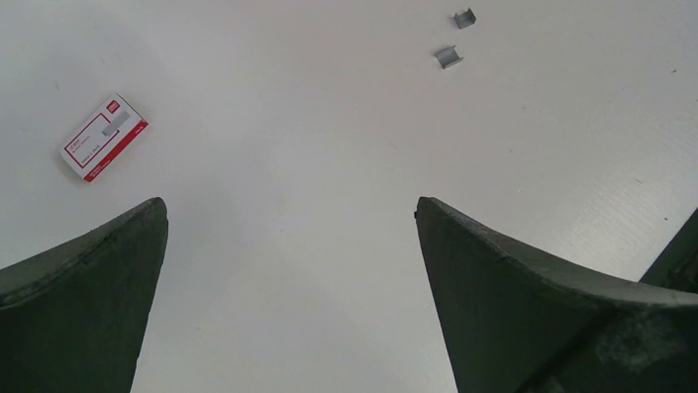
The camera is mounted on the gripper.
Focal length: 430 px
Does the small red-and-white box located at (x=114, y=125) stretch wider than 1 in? yep
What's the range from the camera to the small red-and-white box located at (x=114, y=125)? The camera is 0.353 m from the small red-and-white box located at (x=114, y=125).
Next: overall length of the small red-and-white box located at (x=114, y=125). 0.069 m end to end.
